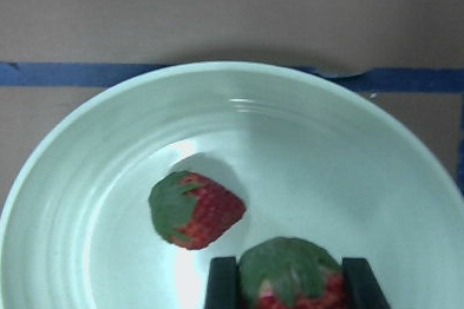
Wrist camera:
If the image were rotated a full 360 degrees, which side would the plate @ (325, 170) be on, right or left?
Right

If the plate @ (325, 170) were pushed sideways toward the image's middle, would it go right or left?
Left

